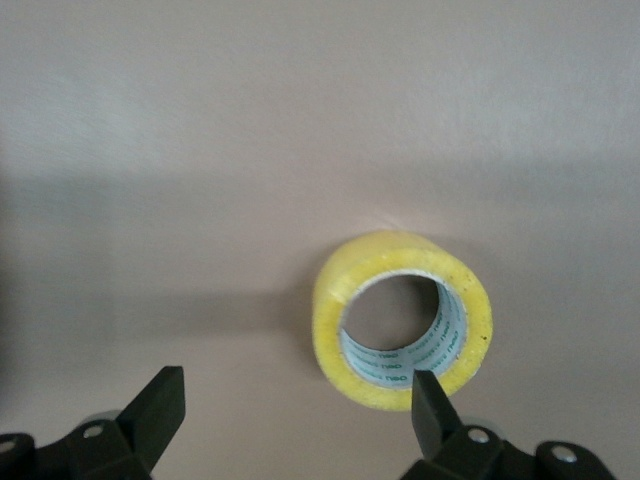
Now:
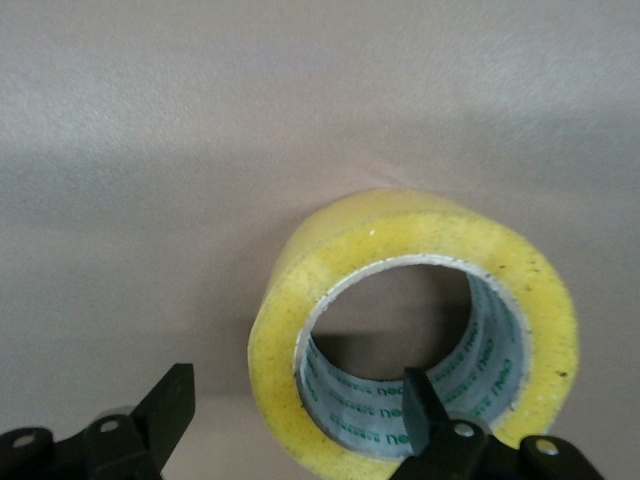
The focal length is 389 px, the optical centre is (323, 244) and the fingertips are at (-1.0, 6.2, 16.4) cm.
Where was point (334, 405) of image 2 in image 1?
[355, 358]
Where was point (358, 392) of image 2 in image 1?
[368, 355]
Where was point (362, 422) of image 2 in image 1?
[371, 369]
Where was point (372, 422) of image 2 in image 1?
[377, 370]
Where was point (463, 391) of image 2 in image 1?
[432, 353]
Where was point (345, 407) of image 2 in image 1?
[361, 360]
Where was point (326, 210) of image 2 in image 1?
[353, 242]
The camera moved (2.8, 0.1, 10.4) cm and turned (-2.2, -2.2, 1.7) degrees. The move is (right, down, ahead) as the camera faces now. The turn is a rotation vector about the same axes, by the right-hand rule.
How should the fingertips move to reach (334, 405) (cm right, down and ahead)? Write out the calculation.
In image 1: (355, 358)
Lens distortion: small
With the camera's turn undone = (355, 358) rotated by (2.2, 2.2, -1.7) degrees = (373, 341)
Disparity in y = 341 − 405 = -64 px
Pixels from centre = 341 − 244 = 97 px
Depth = (focal length × move down − pixels from centre × move ahead) / disparity = (389 × 0.1 − 97 × 10.4) / (-64) = (38.9 − 1008.8) / (-64) = -969.9 / (-64) = 15.2 cm
Right of the camera = (x − centre x) × depth / focal length = (334 − 323) × 15.2 / 389 = 0.4 cm
Down from the camera = (y − centre y) × depth / focal length = (405 − 244) × 15.2 / 389 = 6.3 cm
Offset = (right, down, depth) − fingertips = (0.4, 6.3, 15.2) − (-1.0, 6.2, 16.4) = (1.4, 0.1, -1.2) cm
Is that point where the fingertips would close? yes
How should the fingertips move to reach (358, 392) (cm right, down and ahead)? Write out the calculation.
In image 1: (368, 355)
Lens distortion: small
With the camera's turn undone = (368, 355) rotated by (2.2, 2.2, -1.7) degrees = (386, 338)
Disparity in y = 338 − 392 = -54 px
Pixels from centre = 338 − 244 = 94 px
Depth = (focal length × move down − pixels from centre × move ahead) / disparity = (389 × 0.1 − 94 × 10.4) / (-54) = (38.9 − 977.6) / (-54) = -938.7 / (-54) = 17.4 cm
Right of the camera = (x − centre x) × depth / focal length = (358 − 323) × 17.4 / 389 = 1.6 cm
Down from the camera = (y − centre y) × depth / focal length = (392 − 244) × 17.4 / 389 = 6.6 cm
Offset = (right, down, depth) − fingertips = (1.6, 6.6, 17.4) − (-1.0, 6.2, 16.4) = (2.6, 0.4, 1.0) cm
Is that point where the fingertips would close? maybe
